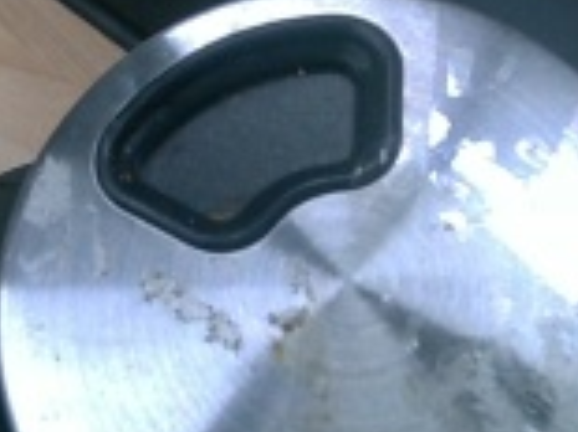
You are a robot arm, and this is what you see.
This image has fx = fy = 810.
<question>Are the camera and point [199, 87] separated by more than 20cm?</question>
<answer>no</answer>
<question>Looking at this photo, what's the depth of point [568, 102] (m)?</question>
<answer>0.076m</answer>
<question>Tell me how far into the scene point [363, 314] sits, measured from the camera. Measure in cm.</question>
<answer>6.7cm</answer>
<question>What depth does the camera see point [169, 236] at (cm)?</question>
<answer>7.1cm</answer>
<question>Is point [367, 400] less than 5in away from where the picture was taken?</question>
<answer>yes</answer>
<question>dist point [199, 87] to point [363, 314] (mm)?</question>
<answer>28mm</answer>
